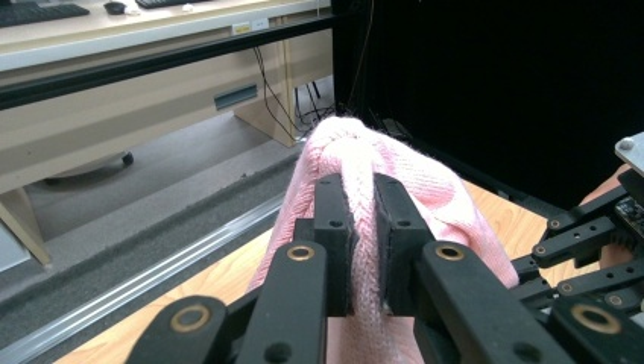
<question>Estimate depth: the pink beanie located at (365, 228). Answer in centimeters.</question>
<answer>Close to 9.1 centimeters.</answer>
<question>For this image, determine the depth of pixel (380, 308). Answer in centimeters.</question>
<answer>8.9 centimeters or so.</answer>
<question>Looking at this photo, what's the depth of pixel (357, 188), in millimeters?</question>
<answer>About 100 millimeters from the camera.</answer>
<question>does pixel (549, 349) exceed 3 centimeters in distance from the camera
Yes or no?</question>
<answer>yes</answer>
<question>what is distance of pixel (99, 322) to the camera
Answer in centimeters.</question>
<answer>The camera is 103.0 centimeters from pixel (99, 322).</answer>
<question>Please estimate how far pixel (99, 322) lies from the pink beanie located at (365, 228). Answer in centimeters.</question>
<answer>I get 125.7 centimeters.</answer>
